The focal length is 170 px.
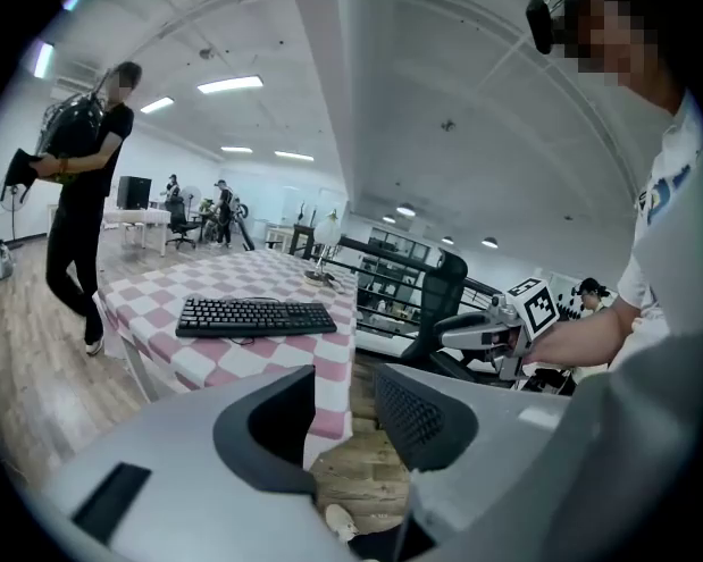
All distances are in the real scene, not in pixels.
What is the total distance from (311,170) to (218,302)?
626.1 cm

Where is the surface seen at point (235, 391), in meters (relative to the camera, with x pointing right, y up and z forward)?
(-0.057, -0.055, 0.067)

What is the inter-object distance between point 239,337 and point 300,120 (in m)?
5.389

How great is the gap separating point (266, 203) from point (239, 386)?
6.657 meters

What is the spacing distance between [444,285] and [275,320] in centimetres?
97.7

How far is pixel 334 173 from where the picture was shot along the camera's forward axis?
17.361 ft

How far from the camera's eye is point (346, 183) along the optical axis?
12.154 ft

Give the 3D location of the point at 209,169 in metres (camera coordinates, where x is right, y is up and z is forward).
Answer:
(-5.239, 4.110, 4.590)

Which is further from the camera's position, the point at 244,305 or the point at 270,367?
the point at 244,305

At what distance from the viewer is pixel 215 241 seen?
12.469ft

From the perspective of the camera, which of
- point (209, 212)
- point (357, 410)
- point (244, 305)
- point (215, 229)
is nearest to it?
point (244, 305)

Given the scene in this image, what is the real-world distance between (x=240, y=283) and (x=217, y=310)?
11.27 inches

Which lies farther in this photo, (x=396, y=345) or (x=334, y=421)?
(x=396, y=345)

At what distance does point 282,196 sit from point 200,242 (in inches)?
121.75

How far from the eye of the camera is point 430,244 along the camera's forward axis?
7168 mm

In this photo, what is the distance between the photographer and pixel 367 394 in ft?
3.932

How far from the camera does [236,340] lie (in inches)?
14.34

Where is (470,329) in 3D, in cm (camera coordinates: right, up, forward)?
(19.2, -7.9, 24.2)

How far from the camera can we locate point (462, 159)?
2784 millimetres

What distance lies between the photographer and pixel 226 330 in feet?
1.161

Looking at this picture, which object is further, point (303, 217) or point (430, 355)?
point (303, 217)

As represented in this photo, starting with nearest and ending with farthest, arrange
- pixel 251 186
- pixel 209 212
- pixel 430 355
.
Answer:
pixel 430 355 → pixel 209 212 → pixel 251 186

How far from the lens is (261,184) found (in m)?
5.258
